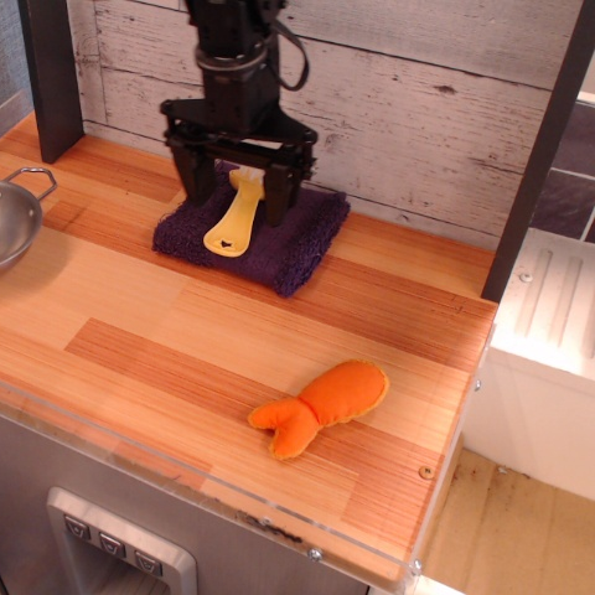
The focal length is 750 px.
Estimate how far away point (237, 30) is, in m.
0.396
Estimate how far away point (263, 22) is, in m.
0.396
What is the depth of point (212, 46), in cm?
40.8
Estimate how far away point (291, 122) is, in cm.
44.2
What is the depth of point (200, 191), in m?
0.495
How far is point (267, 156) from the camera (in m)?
0.451
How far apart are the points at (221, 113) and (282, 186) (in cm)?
5.6
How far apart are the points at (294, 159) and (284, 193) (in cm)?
2.2
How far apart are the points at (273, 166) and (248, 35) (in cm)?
7.7
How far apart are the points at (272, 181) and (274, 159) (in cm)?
1.3
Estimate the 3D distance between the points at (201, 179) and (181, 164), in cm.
2.0
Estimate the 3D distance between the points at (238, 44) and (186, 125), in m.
0.080
